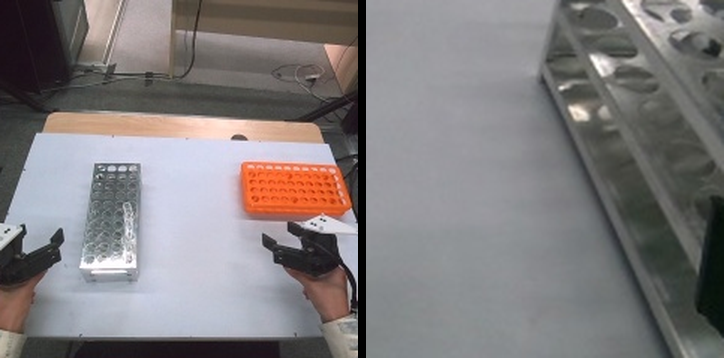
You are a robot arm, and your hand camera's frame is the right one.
Pixel 680,206 has a depth from the camera of eighteen centimetres.
Along the camera's viewing axis, pixel 376,109 is twenty-five centimetres out.
Pixel 458,307 has a depth from the camera of eighteen centimetres.
The distance between the lens and pixel 629,119 is twenty-one centimetres.
Relative to the camera, pixel 557,295 sits at a depth of twenty centimetres.
From the look of it, pixel 532,188 is twenty-three centimetres from the camera.
In this image, the depth of pixel 379,166 is roughly twenty-two centimetres.
